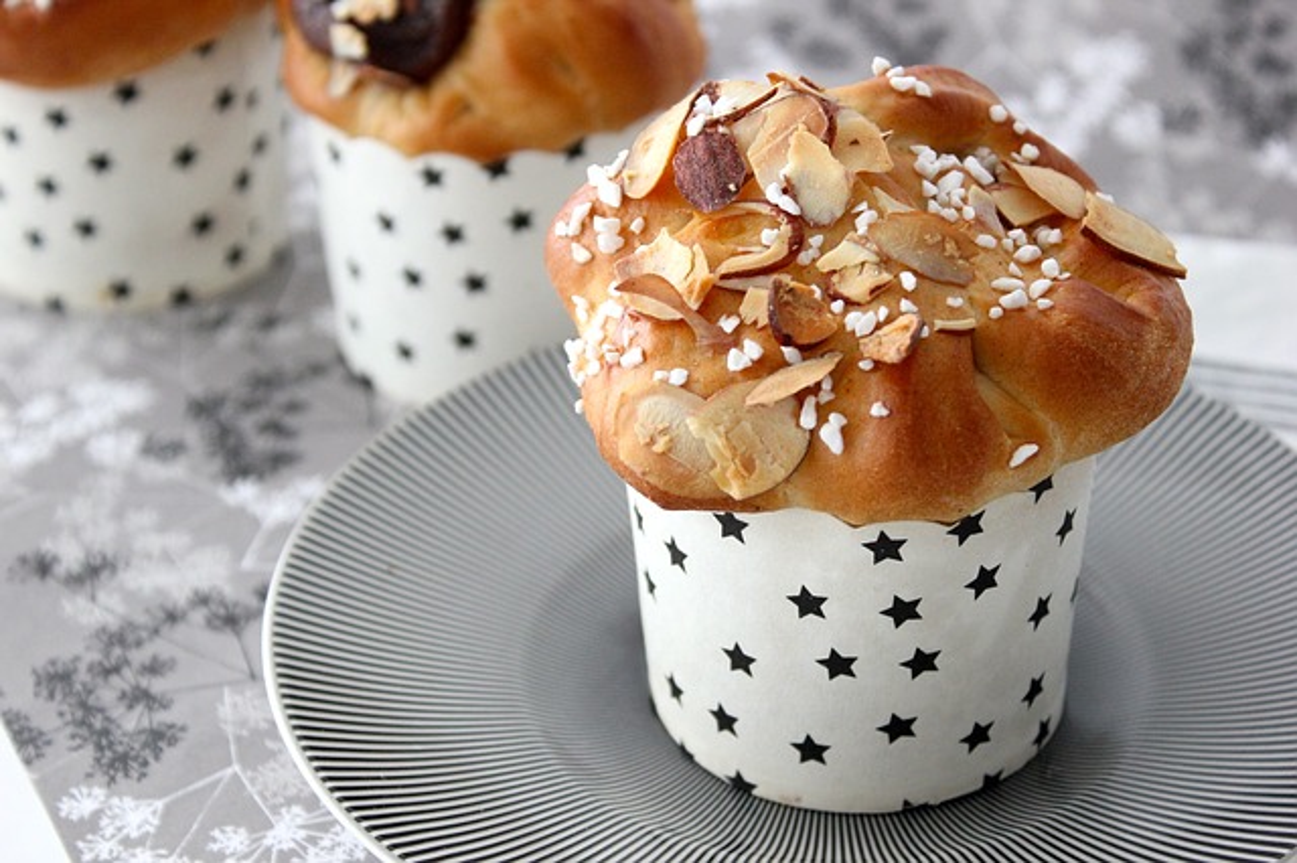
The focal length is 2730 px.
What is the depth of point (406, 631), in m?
0.436
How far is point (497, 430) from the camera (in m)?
0.478
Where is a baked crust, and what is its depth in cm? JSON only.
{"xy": [917, 389], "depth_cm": 37.4}
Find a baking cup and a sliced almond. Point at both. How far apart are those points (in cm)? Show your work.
Baking cup: at (862, 645), depth ~ 39.6 cm
Sliced almond: at (748, 440), depth ~ 37.1 cm
Difference in the image plane ~ 3.4 cm
Depth difference = 39.6 - 37.1 = 2.5 cm
Straight-line distance = sqrt(difference in the image plane**2 + depth difference**2) = sqrt(3.4**2 + 2.5**2) = 4.2 cm
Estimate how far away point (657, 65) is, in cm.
48.4
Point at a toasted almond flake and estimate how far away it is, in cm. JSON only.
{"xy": [1131, 236], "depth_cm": 39.7}
